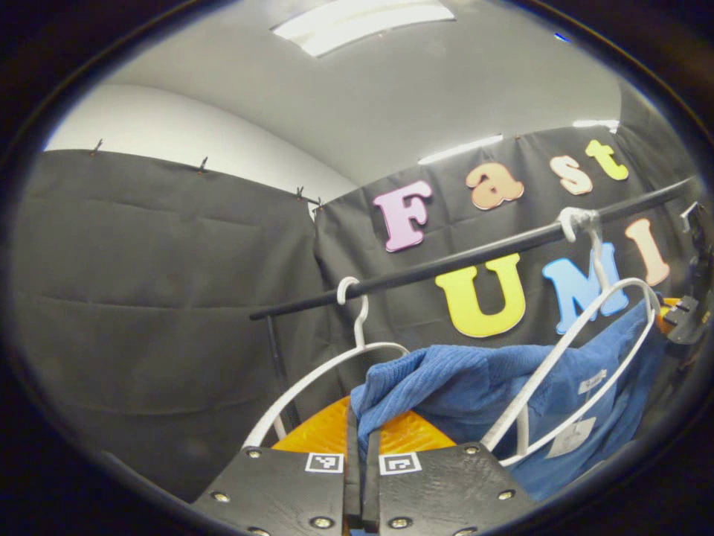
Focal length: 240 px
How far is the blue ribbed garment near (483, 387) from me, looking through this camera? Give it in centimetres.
10.9 cm
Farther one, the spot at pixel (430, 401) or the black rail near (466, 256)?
the black rail near (466, 256)
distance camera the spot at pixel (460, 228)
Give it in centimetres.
86.5 cm
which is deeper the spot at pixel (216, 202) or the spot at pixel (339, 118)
the spot at pixel (339, 118)
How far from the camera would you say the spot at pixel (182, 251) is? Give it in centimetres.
69.5 cm
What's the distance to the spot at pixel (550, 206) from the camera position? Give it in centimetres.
63.0 cm
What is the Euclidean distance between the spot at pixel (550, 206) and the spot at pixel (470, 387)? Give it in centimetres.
88.9 cm
